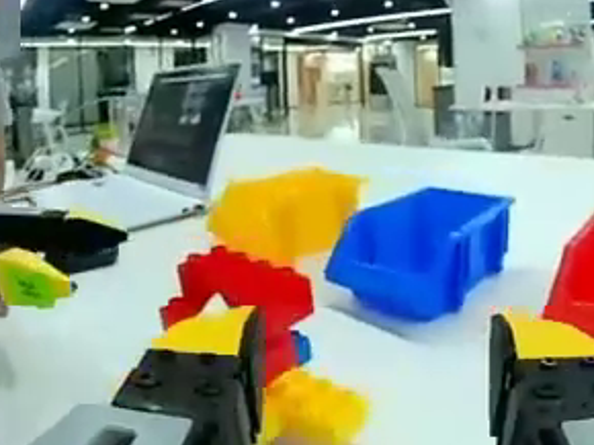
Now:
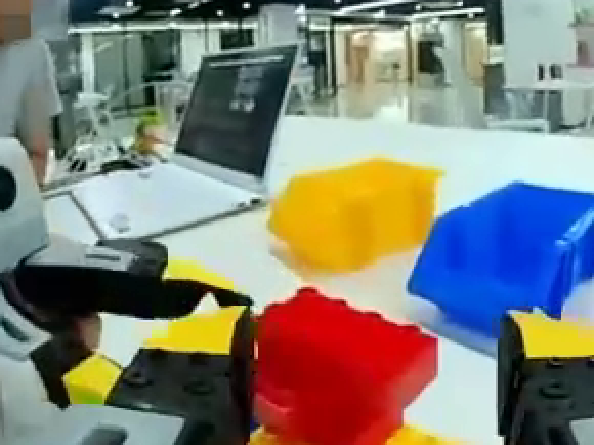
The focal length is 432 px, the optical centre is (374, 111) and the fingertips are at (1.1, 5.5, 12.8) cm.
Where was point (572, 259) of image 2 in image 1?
[469, 250]
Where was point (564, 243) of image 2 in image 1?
[458, 234]
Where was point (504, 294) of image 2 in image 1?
[413, 281]
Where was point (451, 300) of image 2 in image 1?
[365, 287]
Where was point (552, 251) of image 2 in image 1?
[446, 241]
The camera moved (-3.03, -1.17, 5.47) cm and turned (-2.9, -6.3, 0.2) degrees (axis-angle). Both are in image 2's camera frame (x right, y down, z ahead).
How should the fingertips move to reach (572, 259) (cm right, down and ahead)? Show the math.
Same point in image 1: (469, 250)
Lens distortion: too large to triangulate
Estimated depth ≈ 28.7 cm
Right of the camera ≈ 14.9 cm
Down from the camera ≈ 11.1 cm
From the fingertips = (right, down, depth) - fingertips = (14.9, 11.1, 28.7) - (1.1, 5.5, 12.8) = (13.8, 5.6, 15.9) cm
Between the fingers? no
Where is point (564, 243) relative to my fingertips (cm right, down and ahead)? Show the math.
Same point in image 1: (458, 234)
Lens distortion: too large to triangulate
Estimated depth ≈ 27.7 cm
Right of the camera ≈ 13.5 cm
Down from the camera ≈ 9.4 cm
From the fingertips = (right, down, depth) - fingertips = (13.5, 9.4, 27.7) - (1.1, 5.5, 12.8) = (12.4, 3.9, 14.9) cm
Between the fingers? no
